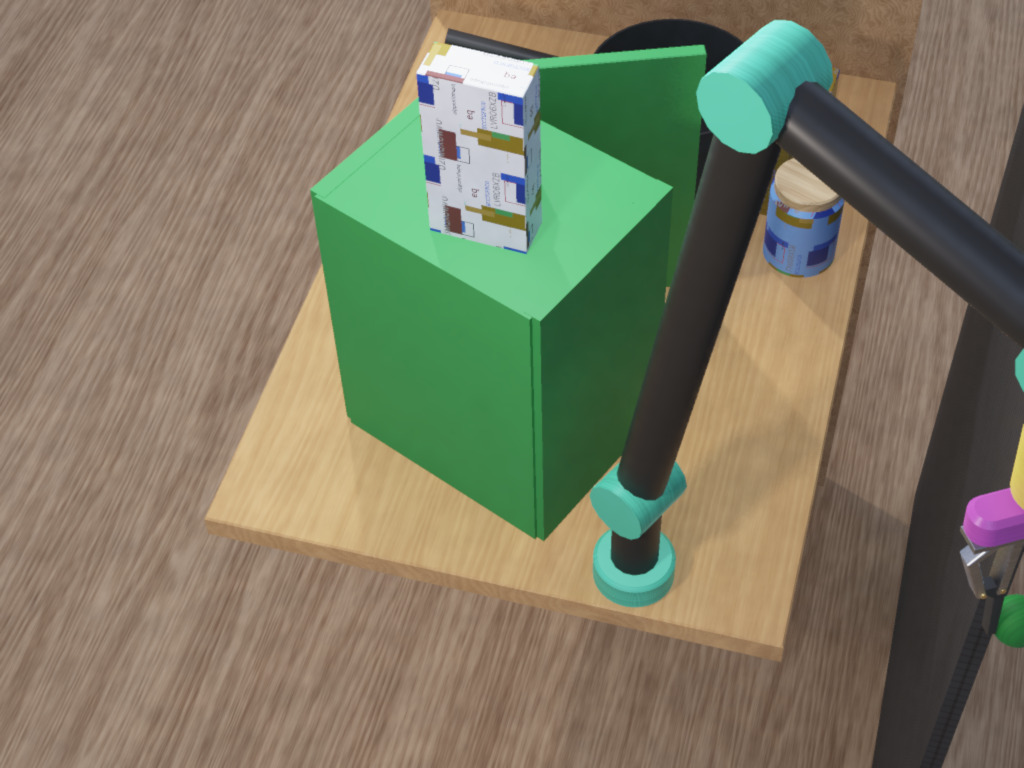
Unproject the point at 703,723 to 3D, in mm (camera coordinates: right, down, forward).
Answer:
(281, 498, 2536)

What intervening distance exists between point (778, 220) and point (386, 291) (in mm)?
504

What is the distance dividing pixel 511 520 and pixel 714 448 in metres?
0.228

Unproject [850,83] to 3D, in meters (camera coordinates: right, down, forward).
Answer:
(0.415, -0.369, 2.124)

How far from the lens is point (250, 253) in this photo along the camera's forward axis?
123.66 inches

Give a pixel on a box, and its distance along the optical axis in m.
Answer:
(481, 146), 1.419 m

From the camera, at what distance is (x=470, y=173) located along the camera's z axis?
1448 mm

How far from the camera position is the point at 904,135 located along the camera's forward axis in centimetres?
329.0

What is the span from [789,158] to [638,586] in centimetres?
54.7

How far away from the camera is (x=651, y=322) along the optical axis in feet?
5.473

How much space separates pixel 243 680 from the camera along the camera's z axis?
2598 mm

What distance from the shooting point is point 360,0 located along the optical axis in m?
3.576

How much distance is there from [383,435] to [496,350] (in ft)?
0.980

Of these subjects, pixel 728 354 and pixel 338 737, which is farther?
pixel 338 737

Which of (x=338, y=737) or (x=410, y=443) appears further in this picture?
(x=338, y=737)

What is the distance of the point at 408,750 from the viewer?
252.0cm

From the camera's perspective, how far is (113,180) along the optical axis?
3.266 m

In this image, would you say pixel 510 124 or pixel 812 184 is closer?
pixel 510 124
